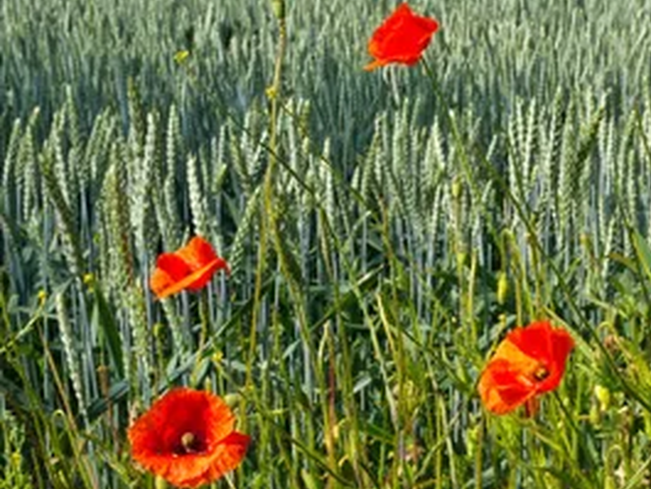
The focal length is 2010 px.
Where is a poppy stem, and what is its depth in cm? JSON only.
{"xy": [268, 185], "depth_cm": 118.8}
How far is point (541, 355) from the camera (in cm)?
118.2
